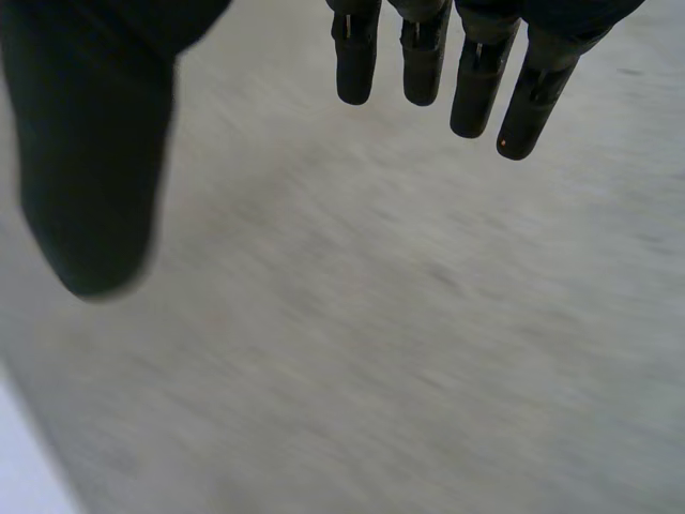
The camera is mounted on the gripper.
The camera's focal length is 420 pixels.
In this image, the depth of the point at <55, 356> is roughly 0.615 metres.
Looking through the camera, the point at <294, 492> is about 0.537 metres away.
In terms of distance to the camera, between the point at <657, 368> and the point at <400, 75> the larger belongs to the point at <400, 75>.
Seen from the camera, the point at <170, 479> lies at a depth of 0.550 metres.
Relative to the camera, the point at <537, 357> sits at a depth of 0.576 metres.
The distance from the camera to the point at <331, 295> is 0.622 metres.
